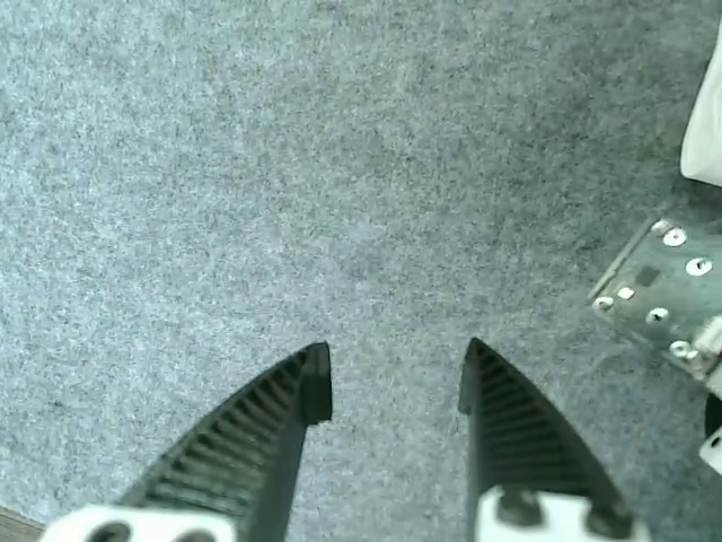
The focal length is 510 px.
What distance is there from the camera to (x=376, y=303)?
0.744ft

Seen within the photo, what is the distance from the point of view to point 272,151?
221 millimetres

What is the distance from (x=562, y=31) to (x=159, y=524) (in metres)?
0.209

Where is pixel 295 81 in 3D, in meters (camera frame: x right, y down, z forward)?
(-0.023, -0.077, 0.213)

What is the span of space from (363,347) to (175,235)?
9.9cm

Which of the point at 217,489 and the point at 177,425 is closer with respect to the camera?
the point at 217,489

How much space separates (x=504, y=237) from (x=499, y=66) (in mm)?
68

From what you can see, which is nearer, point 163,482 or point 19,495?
point 163,482

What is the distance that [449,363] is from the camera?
0.226 metres

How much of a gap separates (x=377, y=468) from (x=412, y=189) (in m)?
0.128

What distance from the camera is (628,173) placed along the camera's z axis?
0.675 feet

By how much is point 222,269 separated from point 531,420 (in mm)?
166

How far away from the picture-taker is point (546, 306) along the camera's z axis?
0.712 feet

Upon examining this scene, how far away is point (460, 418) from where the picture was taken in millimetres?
228

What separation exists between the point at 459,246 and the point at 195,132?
124 millimetres

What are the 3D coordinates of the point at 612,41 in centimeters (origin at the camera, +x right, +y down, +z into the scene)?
(10.0, -8.6, 19.8)

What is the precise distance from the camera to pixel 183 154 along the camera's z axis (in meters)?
0.224

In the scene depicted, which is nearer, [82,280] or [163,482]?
[163,482]

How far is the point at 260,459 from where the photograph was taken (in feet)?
0.300

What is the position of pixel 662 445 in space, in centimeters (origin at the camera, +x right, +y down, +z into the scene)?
(13.3, 7.7, 22.0)

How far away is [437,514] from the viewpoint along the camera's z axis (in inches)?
9.30
